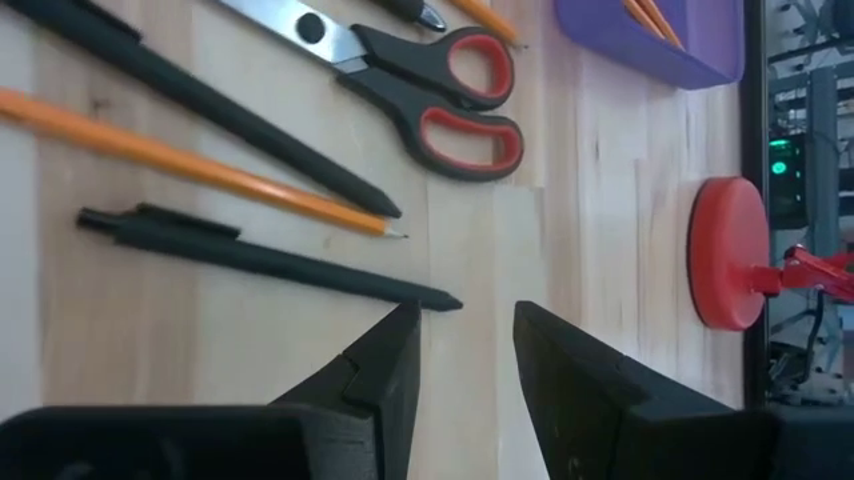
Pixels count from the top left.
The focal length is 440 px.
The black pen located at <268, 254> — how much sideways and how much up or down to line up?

left 6.5 centimetres, up 0.1 centimetres

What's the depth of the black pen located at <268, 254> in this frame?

14.7 centimetres

